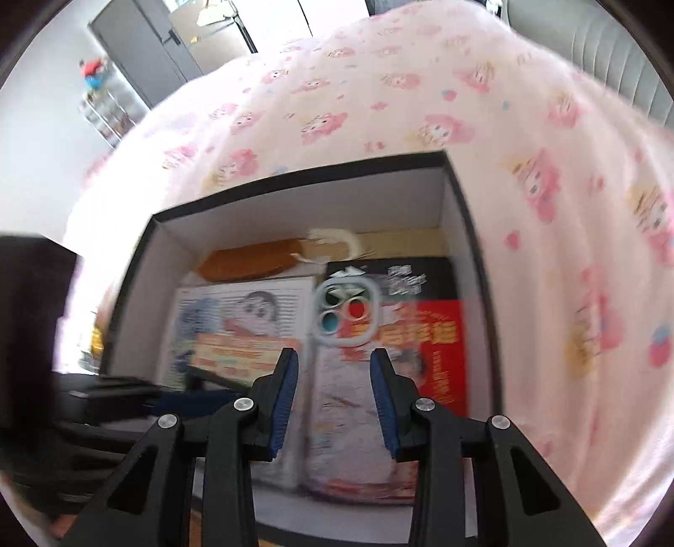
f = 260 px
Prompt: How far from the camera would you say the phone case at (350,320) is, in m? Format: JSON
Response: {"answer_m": 0.181}

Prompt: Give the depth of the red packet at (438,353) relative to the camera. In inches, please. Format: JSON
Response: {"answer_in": 6.1}

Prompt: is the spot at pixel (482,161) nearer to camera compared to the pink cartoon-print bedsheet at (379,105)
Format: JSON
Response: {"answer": true}

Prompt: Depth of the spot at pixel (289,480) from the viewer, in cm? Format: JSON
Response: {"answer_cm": 13.8}

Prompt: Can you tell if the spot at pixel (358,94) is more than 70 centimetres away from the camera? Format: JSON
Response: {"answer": false}

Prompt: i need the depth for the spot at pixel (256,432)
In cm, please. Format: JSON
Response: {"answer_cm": 6.5}

